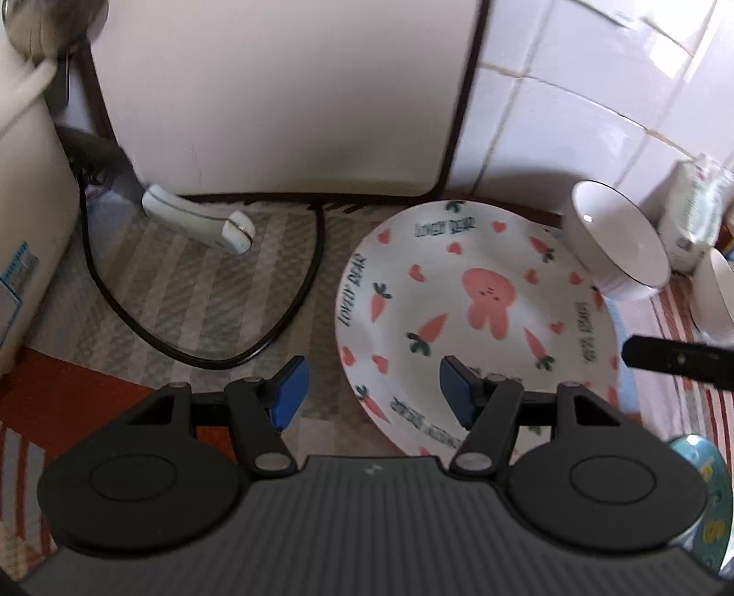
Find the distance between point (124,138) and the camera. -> Estimated at 7.9 in.
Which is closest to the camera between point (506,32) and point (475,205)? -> The closer one is point (506,32).
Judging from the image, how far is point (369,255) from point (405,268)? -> Just about 1.2 in.
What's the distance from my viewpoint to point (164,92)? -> Point (164,92) sits about 7.0 in away.
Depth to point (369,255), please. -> 8.5 in, roughly.
